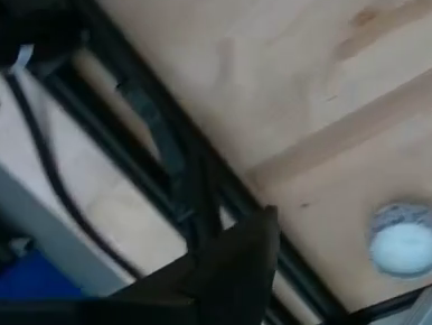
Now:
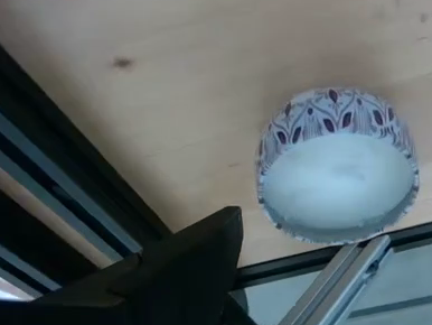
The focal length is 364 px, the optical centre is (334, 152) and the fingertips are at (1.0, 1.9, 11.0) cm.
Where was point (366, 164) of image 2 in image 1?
[416, 237]
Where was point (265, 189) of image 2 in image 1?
[372, 254]
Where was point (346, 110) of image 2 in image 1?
[401, 214]
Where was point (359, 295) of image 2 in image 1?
out of view
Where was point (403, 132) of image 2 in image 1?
[430, 221]
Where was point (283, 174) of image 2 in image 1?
[379, 245]
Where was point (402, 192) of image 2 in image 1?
out of view
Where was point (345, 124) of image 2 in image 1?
[402, 220]
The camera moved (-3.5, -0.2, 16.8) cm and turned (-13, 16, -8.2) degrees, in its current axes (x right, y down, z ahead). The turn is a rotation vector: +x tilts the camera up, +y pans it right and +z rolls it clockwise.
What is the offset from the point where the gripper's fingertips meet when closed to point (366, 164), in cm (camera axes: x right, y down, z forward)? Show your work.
Match in image 1: (416, 237)
Lens distortion: small
Corrected for the turn = (416, 237) rotated by (13, -16, 8.2) degrees = (306, 155)
Shift in x = 306 - 366 = -60 px
Pixels from centre = 306 - 334 = -28 px
Depth = (focal length * move right - pixels from centre * move ahead) / shift = (364 * (-3.5) - (-28) * 16.8) / (-60) = (-1274 - (-470.4)) / (-60) = -803.6 / (-60) = 13.4 cm
Right of the camera = (x - centre x) * depth / focal length = (366 - 334) * 13.4 / 364 = 1.2 cm
Down from the camera = (y - centre y) * depth / focal length = (164 - 152) * 13.4 / 364 = 0.4 cm
From the fingertips = (right, down, depth) - fingertips = (1.2, 0.4, 13.4) - (1.0, 1.9, 11.0) = (0.2, -1.5, 2.4) cm
Would closing now pinch that exact spot? no
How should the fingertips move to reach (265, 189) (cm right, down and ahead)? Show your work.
Match in image 1: (372, 254)
Lens distortion: small
Corrected for the turn = (372, 254) rotated by (13, -16, 8.2) degrees = (261, 166)
Shift in y = 166 - 189 = -23 px
Pixels from centre = 166 - 152 = 14 px
Depth = (focal length * move down - pixels from centre * move ahead) / shift = (364 * (-0.2) - 14 * 16.8) / (-23) = (-72.8 - 235.2) / (-23) = -308 / (-23) = 13.4 cm
Right of the camera = (x - centre x) * depth / focal length = (265 - 334) * 13.4 / 364 = -2.5 cm
Down from the camera = (y - centre y) * depth / focal length = (189 - 152) * 13.4 / 364 = 1.4 cm
From the fingertips = (right, down, depth) - fingertips = (-2.5, 1.4, 13.4) - (1.0, 1.9, 11.0) = (-3.5, -0.5, 2.4) cm
Would closing now pinch that exact spot? no
